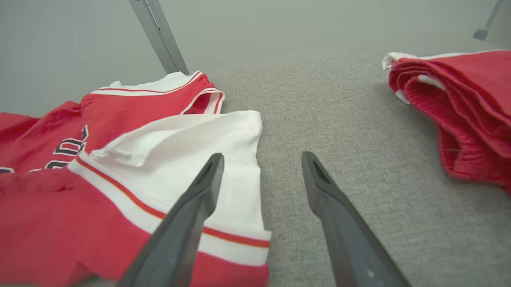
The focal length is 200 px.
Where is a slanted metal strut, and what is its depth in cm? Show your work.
Location: (159, 36)
Edges: (149, 41), (171, 31)
Size in the image = √((171 - 149)² + (41 - 31)²) = 24 px
Actual size ≈ 7.3 cm
Distance from the camera = focal length · actual size / size in the image = 200 · 7.3 / 24 = 60.8 cm
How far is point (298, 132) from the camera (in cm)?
17.5
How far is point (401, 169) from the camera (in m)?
0.136
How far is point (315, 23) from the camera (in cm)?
55.9
